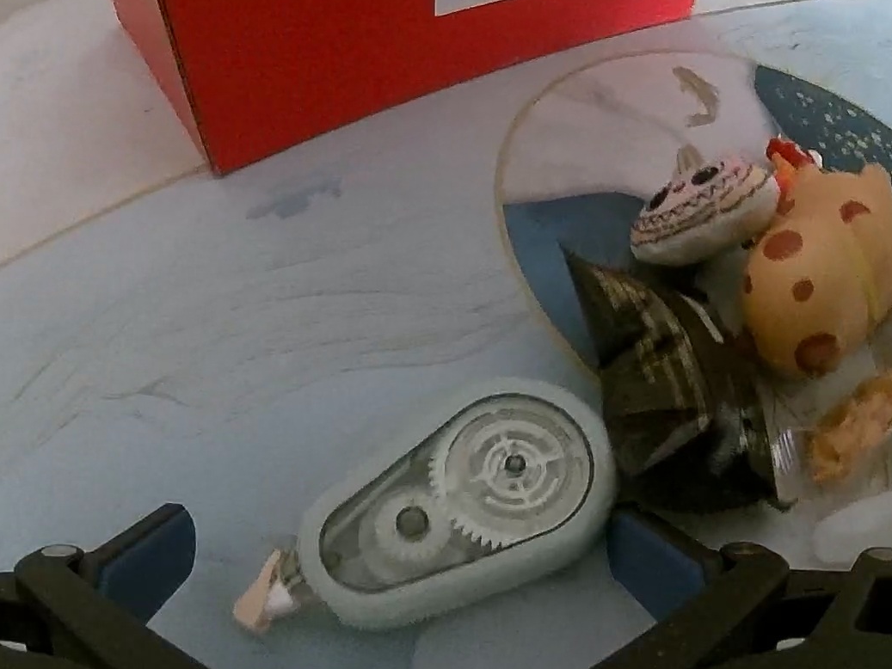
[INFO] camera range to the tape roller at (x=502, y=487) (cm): 14.7
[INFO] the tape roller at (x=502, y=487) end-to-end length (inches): 3.5
